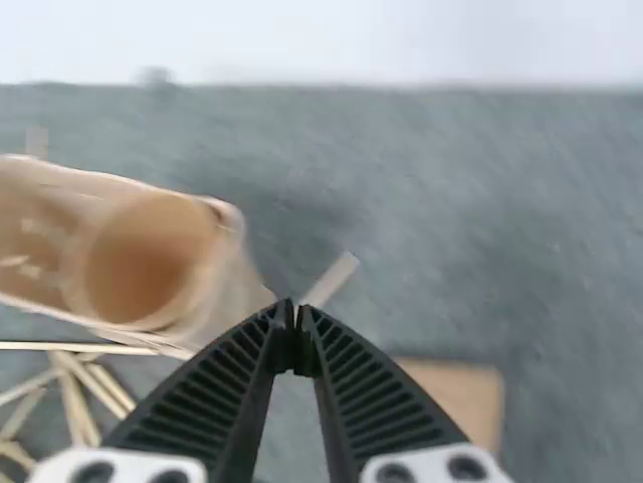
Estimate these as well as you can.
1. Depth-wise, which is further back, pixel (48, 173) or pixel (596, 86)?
Pixel (596, 86)
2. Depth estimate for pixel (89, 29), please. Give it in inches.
17.8 in
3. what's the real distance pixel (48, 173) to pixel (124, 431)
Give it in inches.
9.7 in
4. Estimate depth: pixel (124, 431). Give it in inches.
3.3 in
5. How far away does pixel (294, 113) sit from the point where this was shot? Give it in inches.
17.8 in
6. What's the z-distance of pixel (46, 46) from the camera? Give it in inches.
18.5 in
